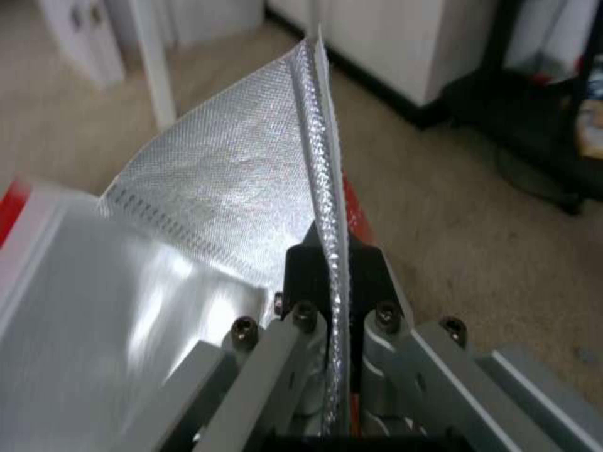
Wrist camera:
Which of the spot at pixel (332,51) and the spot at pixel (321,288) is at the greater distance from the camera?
the spot at pixel (332,51)
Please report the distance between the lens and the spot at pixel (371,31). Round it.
91 centimeters
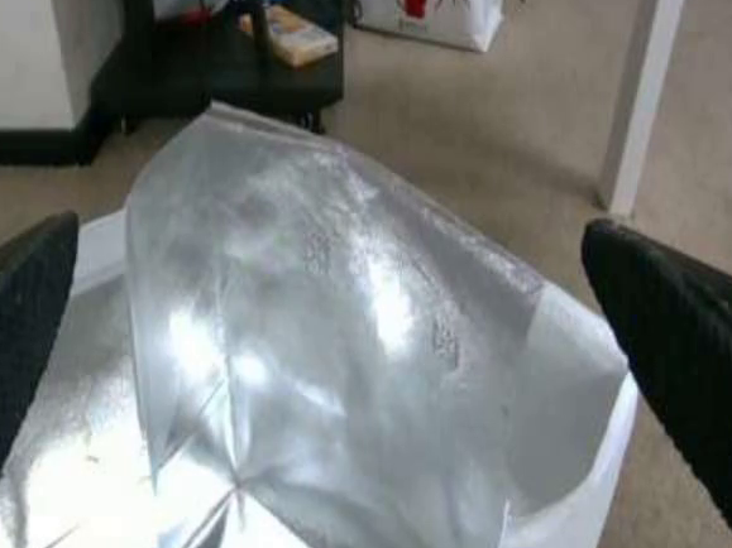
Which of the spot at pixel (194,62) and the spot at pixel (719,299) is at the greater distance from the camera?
the spot at pixel (194,62)
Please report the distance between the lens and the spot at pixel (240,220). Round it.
41 centimeters
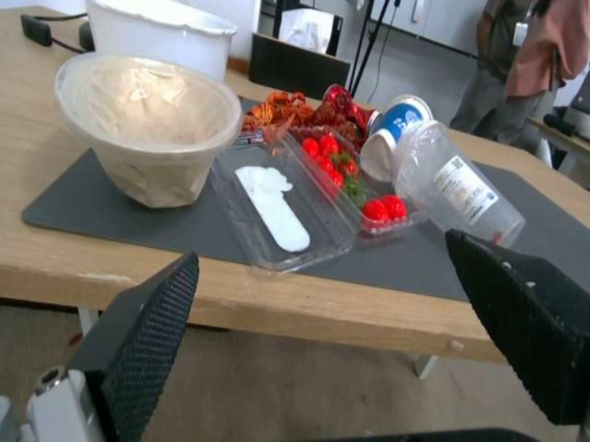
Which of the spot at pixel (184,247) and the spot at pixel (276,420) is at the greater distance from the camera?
the spot at pixel (276,420)
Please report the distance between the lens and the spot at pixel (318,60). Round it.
67 centimeters
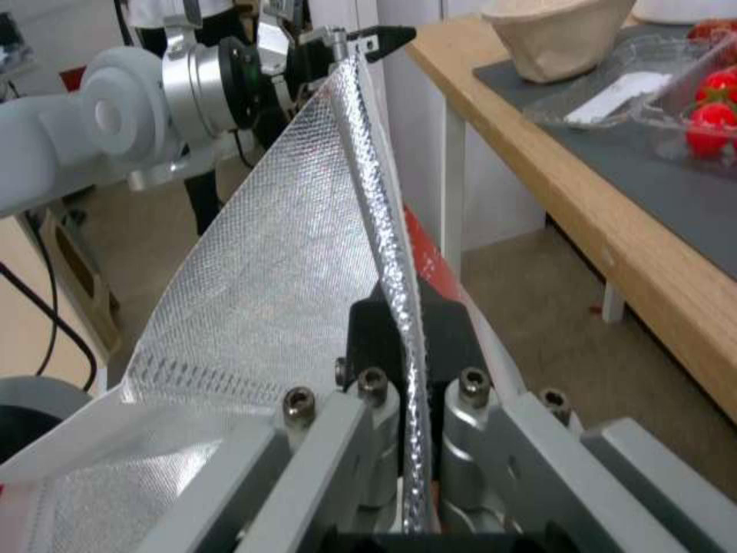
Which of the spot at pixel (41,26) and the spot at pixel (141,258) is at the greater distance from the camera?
the spot at pixel (41,26)
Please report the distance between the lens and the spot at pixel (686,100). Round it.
31 centimeters
